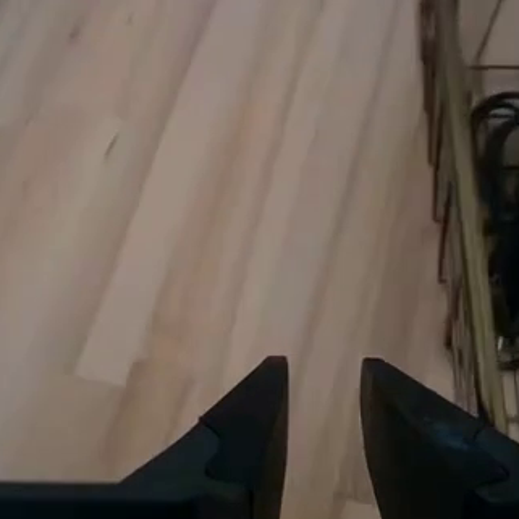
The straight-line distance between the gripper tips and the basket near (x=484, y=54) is 231 mm.
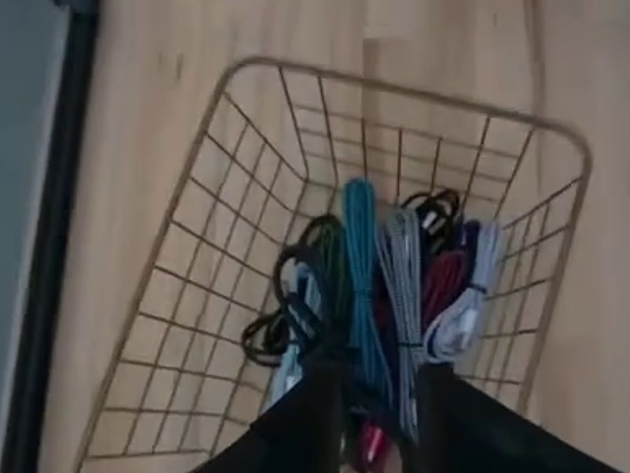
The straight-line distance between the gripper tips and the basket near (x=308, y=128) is 370 mm.
